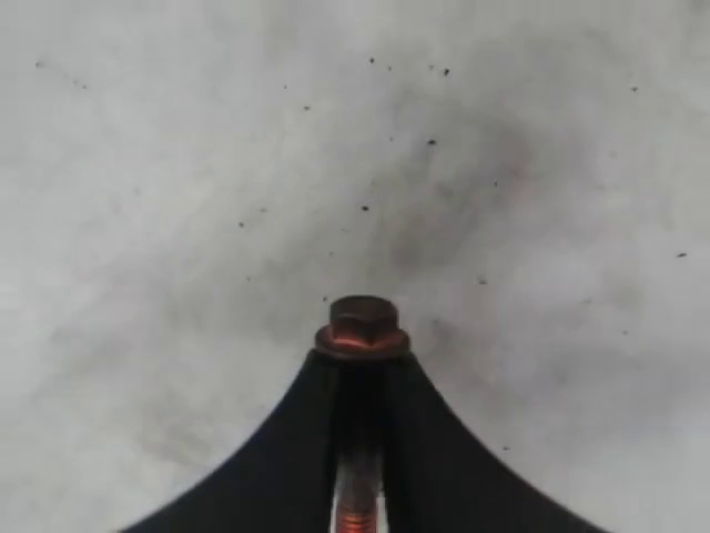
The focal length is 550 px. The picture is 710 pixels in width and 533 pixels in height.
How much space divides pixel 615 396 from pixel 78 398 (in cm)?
14.5

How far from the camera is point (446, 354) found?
0.486 ft

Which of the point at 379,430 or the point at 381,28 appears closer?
the point at 379,430

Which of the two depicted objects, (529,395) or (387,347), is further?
(529,395)

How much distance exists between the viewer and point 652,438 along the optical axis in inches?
5.94

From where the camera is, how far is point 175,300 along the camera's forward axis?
0.479 ft

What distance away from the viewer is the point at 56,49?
0.454 feet

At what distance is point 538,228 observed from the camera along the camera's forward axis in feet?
0.47

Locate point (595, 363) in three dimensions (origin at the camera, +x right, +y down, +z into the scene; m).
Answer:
(0.064, 0.033, 0.148)

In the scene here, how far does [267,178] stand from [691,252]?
0.11m

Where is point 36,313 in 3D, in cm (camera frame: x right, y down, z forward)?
(-8.4, 1.9, 14.6)

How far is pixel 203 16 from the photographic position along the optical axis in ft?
0.45

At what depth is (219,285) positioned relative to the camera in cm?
14.6

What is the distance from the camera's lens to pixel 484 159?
0.14 m

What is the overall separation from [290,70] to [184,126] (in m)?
0.03

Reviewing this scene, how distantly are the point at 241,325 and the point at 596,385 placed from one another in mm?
97

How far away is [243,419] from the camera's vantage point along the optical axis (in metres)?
0.15

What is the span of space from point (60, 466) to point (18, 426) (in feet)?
0.05

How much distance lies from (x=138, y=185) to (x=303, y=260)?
1.84 inches

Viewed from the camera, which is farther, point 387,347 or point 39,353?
point 39,353

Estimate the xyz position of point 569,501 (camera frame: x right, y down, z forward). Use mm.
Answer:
(59, 71, 152)
